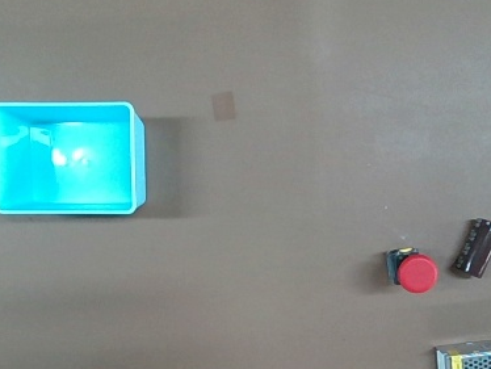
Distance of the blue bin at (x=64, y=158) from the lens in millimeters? Roughly 569 mm.
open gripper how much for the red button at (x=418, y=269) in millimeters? Somewhere near 38 mm.
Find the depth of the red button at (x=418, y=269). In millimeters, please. The camera is 500 mm from the red button at (x=418, y=269).
